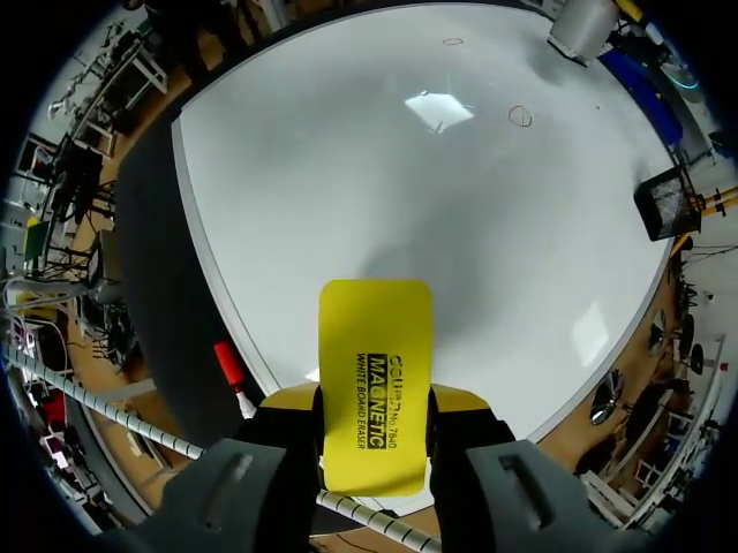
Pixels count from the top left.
depth at the spot at pixel (399, 163) - 17.9cm.
distance from camera to the eraser seen at (376, 380) - 8.9cm.
the spot at pixel (301, 381) z distance from camera - 17.1cm.
camera-to-spot at pixel (344, 206) distance - 17.9cm.
the spot at pixel (505, 281) distance from the eraser seen at (376, 380) - 13.3cm.
the spot at pixel (551, 219) to the spot at pixel (344, 206) straight line - 18.1cm.
the spot at pixel (361, 196) depth (from camera) - 17.9cm.
